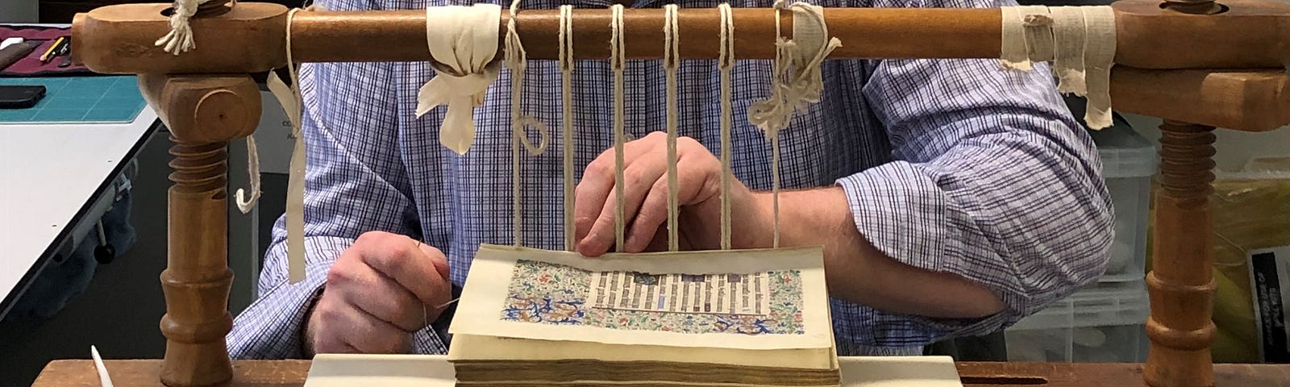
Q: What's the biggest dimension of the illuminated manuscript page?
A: 0.23 m
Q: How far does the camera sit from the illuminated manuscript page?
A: 1.23 m
